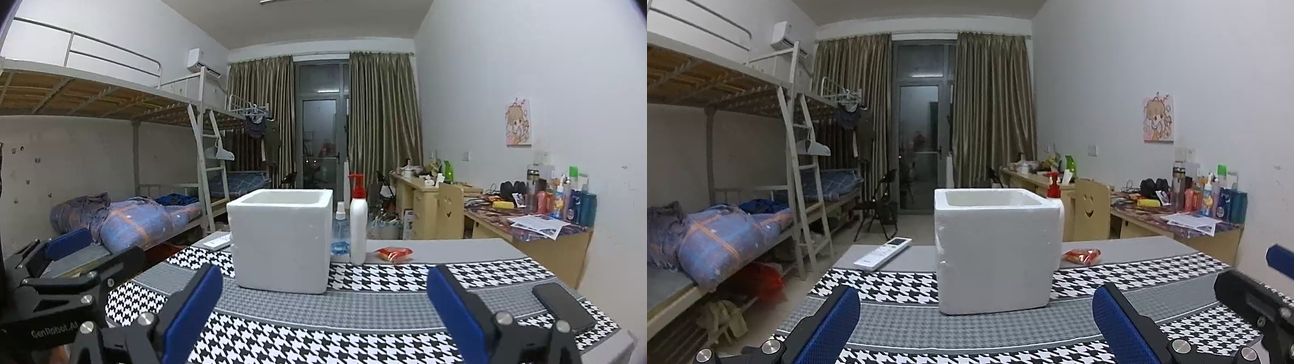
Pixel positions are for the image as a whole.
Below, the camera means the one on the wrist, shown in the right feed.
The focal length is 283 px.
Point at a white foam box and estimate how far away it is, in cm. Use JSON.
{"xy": [996, 249], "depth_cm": 37.9}
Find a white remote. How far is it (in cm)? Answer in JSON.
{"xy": [883, 252], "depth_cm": 58.2}
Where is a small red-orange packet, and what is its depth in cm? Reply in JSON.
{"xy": [1082, 256], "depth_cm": 57.4}
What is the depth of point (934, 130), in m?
4.045
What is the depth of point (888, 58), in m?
3.589
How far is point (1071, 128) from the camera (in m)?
2.838
